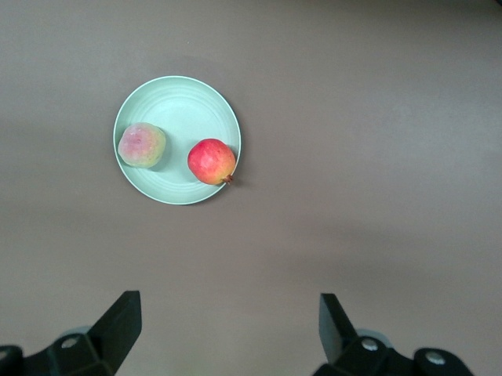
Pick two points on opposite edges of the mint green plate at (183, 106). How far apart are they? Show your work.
Actual size ~ 22.7 cm
Opposite edges: (145, 194), (207, 85)
Apparent size = sqrt((207 - 145)**2 + (194 - 85)**2) = 125 px
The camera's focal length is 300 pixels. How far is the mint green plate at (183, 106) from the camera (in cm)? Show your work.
Distance = focal length * actual size / apparent size = 300 * 22.7 / 125 = 54.5 cm
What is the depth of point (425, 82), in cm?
54.2
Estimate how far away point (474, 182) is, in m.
0.568
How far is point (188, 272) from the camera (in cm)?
59.9
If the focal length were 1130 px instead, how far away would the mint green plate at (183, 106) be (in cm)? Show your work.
Distance = focal length * actual size / apparent size = 1130 * 22.7 / 125 = 205.2 cm
